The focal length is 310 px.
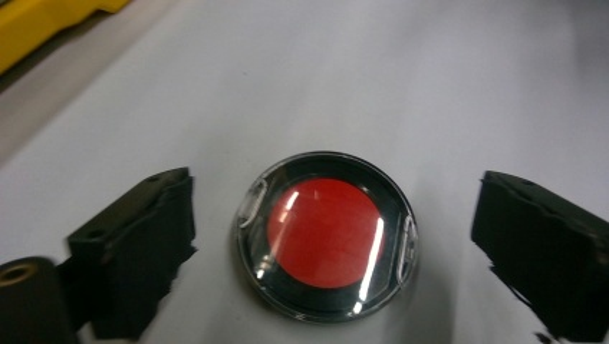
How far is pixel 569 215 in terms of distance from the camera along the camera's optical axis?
6.5 cm

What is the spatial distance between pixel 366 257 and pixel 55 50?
0.614 ft

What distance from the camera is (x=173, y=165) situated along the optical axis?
0.127m

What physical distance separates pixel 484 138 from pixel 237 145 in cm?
11.0

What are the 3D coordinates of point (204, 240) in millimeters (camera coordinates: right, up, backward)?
(-35, -24, -110)

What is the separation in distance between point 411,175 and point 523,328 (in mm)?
62

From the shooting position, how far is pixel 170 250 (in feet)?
0.255

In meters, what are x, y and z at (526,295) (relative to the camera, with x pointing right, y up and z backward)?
(0.053, -0.030, -0.074)

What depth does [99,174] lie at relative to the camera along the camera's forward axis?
12.3 centimetres

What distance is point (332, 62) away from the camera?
164 millimetres

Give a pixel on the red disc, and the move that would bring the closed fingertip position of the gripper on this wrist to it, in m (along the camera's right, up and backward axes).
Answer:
(326,232), offset (-0.003, -0.014, 0.009)

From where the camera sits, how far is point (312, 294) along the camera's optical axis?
0.094 meters

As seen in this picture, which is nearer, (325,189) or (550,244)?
(550,244)

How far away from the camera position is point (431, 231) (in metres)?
0.115

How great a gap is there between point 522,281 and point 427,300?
0.034 metres

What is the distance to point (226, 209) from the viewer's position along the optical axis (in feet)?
0.383

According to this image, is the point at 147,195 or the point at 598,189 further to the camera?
the point at 598,189

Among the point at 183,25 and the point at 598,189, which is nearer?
the point at 598,189
